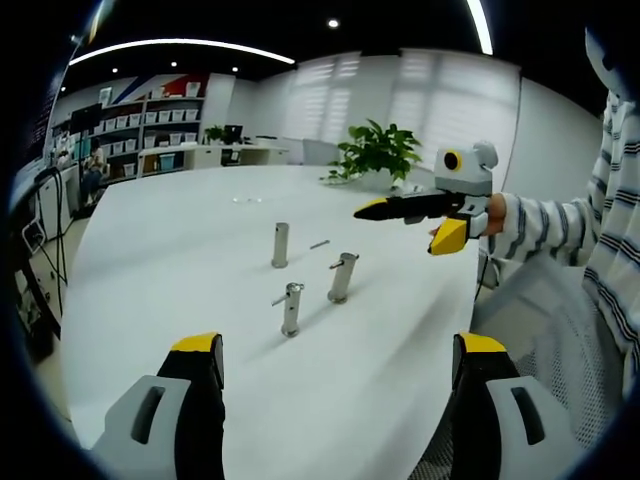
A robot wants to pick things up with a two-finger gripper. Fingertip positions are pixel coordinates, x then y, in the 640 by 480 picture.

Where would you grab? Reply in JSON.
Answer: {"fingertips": [[268, 300], [313, 325]]}

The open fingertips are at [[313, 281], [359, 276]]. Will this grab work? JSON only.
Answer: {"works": true}

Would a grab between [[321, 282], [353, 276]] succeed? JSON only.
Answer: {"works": true}

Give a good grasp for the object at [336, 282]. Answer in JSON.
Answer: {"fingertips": [[328, 272], [356, 284]]}

